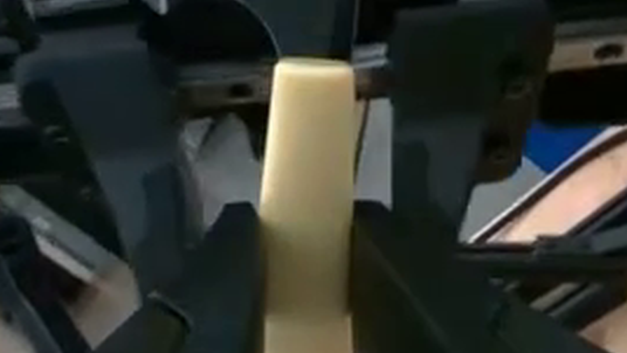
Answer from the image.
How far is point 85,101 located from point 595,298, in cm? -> 46.0cm
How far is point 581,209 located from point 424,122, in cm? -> 51.5cm
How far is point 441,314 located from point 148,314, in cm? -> 2.7cm
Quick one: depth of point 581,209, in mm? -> 628mm
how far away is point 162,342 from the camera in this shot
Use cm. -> 6.5cm
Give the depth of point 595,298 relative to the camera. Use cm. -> 53.6cm
